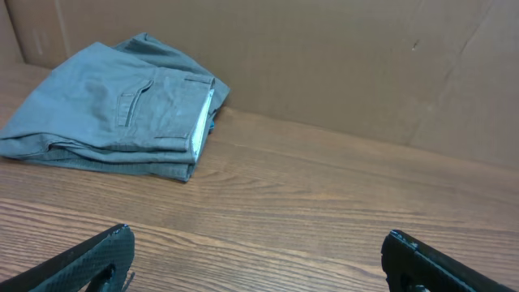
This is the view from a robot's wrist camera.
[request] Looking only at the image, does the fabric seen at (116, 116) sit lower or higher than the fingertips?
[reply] higher
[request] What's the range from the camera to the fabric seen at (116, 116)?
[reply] 14.9 inches
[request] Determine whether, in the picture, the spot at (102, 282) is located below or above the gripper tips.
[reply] below
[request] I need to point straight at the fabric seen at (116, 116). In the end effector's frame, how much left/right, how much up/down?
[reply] left by 8.2 inches, then down by 2.2 inches
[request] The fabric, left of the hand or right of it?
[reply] left
